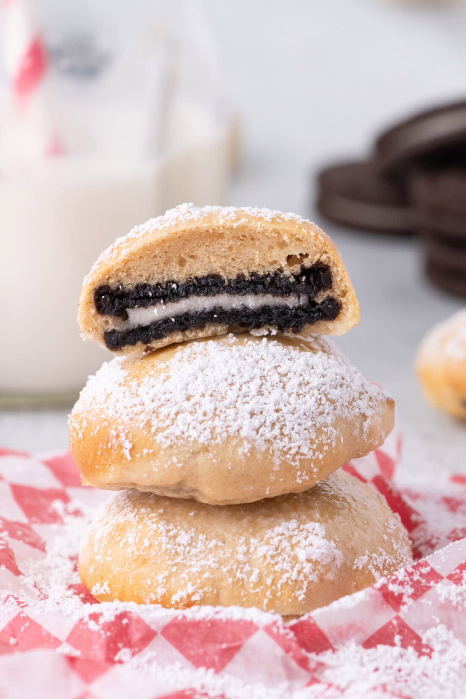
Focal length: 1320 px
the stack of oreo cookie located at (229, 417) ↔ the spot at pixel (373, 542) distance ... 4.0 centimeters
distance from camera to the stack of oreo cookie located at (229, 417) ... 24.1 centimeters
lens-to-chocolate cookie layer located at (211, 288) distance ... 25.2 centimeters
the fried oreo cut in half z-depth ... 25.2 centimeters
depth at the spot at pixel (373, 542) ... 25.5 centimeters
